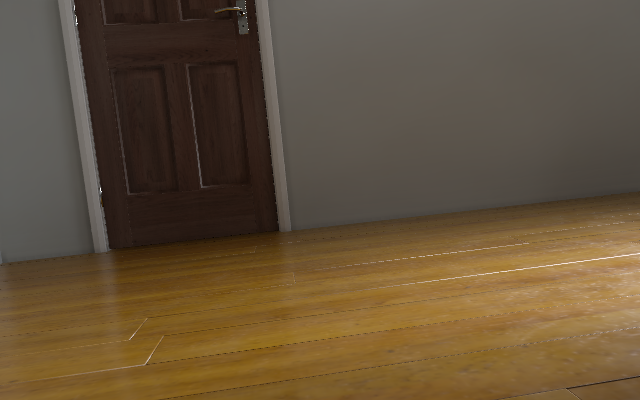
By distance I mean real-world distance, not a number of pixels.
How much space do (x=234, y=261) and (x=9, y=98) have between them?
4.274 ft

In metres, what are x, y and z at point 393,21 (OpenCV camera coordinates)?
(0.351, -0.852, 1.949)

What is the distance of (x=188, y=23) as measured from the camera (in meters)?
1.846

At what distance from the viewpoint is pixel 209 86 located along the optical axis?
6.172 feet

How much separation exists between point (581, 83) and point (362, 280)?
1.794 m

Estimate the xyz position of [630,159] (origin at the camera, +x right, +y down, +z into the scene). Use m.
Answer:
(1.631, -0.213, 2.145)

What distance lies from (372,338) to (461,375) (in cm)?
17.6

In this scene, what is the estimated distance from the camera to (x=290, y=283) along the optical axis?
1.077 metres

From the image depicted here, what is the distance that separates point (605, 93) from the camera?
2100 mm

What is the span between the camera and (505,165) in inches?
81.43

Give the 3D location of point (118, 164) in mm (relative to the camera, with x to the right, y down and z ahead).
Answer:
(-917, -162, 1858)

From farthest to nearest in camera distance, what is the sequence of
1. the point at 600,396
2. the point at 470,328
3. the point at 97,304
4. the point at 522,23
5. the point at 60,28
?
the point at 522,23
the point at 60,28
the point at 97,304
the point at 470,328
the point at 600,396

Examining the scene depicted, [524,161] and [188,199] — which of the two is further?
[524,161]

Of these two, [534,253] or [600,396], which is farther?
[534,253]

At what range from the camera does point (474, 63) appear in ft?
6.593

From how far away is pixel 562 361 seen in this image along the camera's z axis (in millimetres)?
570

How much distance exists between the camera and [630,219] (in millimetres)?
1474

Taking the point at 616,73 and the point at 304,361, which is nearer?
the point at 304,361

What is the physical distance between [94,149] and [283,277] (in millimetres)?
1235

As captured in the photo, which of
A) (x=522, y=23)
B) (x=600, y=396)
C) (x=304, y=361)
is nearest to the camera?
(x=600, y=396)

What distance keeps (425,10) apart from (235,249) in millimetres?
1433

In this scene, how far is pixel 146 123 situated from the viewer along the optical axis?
186.2cm

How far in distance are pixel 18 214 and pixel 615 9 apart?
3038 millimetres
